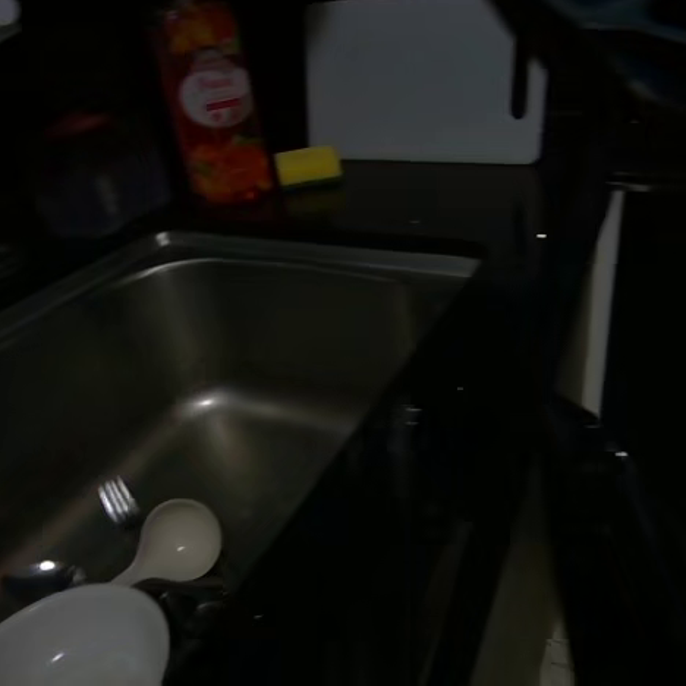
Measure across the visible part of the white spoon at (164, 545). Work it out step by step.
Real size ≈ 6.7 cm
Endpoints: (140, 532), (208, 569)
Apparent size = √((208 − 140)² + (569 − 532)²) = 77 px
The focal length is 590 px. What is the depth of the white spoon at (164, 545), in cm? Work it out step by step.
Depth = focal length × real size / apparent size = 590 × 6.7 / 77 = 51.3 cm
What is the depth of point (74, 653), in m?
0.44
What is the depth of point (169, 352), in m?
0.62
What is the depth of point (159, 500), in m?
0.57
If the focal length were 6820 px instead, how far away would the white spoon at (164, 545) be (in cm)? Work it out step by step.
Depth = focal length × real size / apparent size = 6820 × 6.7 / 77 = 593.4 cm
